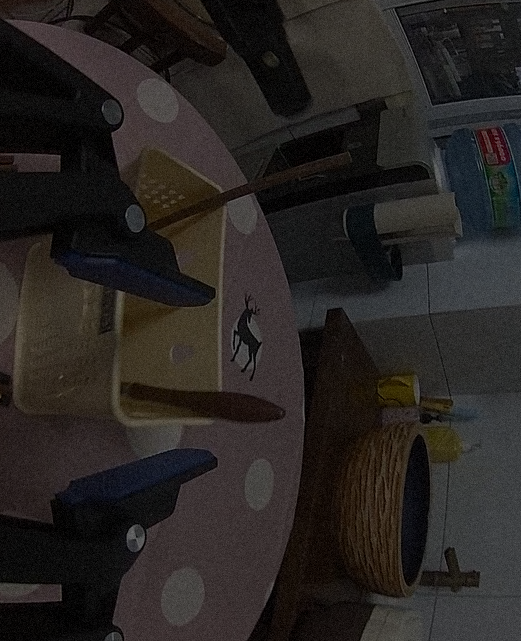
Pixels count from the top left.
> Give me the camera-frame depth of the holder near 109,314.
About 15.8 cm
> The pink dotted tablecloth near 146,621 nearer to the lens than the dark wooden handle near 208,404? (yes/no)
No
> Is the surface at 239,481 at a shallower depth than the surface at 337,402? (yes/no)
Yes
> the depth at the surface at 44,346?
About 20.5 cm
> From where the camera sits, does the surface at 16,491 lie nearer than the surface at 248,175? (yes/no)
Yes
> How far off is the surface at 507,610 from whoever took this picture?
About 55.4 cm
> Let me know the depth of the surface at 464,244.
About 81.8 cm
